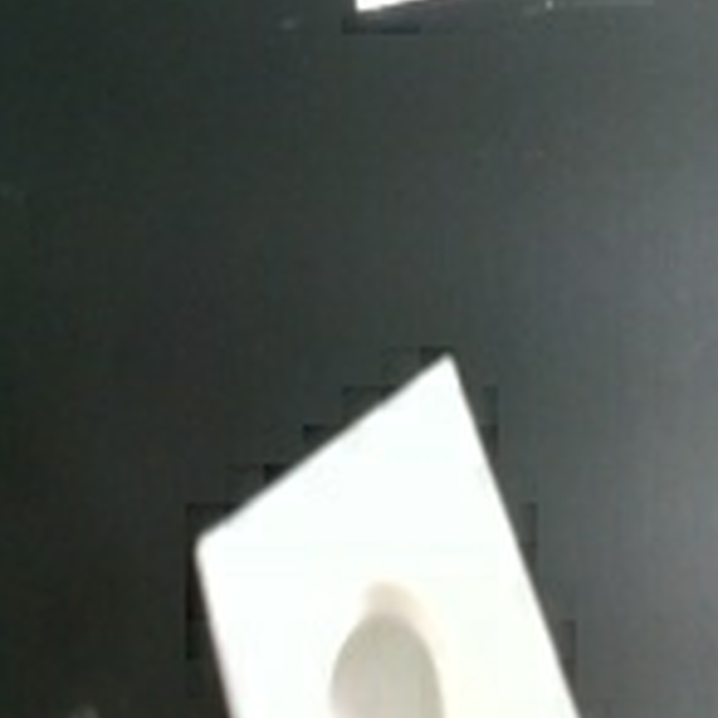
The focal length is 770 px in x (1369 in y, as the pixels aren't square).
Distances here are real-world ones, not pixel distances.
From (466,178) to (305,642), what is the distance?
0.070m

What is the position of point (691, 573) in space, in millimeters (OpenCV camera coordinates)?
(49, 18, 112)

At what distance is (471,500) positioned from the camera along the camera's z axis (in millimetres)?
82

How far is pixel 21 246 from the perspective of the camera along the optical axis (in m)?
0.130

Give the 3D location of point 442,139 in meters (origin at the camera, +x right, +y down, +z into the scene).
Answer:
(0.015, -0.022, 0.137)

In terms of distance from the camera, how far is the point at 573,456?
0.386 feet

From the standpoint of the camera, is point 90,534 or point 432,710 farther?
point 90,534

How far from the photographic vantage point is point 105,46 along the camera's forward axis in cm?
14.4

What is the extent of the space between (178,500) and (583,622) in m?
0.060

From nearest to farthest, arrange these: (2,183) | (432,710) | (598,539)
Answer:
1. (432,710)
2. (598,539)
3. (2,183)

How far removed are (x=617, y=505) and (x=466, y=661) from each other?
48 mm

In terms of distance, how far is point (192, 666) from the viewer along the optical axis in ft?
0.355

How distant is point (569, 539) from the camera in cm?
11.4

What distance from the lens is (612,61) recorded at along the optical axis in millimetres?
142

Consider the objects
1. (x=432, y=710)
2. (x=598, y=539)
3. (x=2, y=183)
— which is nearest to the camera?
(x=432, y=710)

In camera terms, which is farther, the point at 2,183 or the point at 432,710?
the point at 2,183

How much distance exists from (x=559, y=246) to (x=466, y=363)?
2.1 centimetres

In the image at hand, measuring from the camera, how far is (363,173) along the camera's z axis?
135 millimetres

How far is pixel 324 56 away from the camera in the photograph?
0.143 metres

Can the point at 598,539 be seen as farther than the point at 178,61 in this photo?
No

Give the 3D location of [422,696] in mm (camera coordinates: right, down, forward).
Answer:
(6, 19, 77)

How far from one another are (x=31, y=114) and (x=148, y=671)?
2.51 inches
